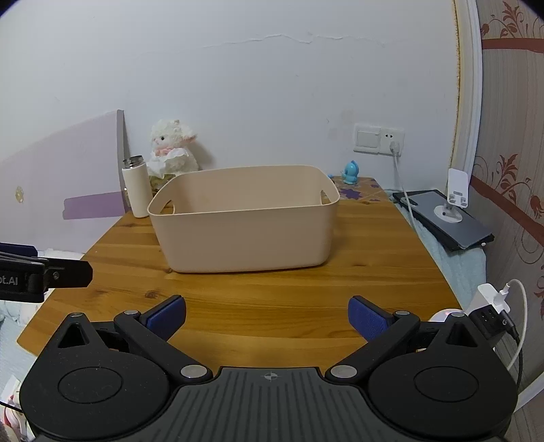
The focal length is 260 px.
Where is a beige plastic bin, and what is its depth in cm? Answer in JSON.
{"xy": [261, 217], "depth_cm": 34.0}
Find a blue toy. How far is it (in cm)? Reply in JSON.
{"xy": [350, 172], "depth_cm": 72.0}
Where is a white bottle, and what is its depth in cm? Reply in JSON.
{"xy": [135, 169], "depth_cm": 53.4}
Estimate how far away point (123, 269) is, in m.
0.425
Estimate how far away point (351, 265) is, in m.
0.419
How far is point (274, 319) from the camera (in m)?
0.329
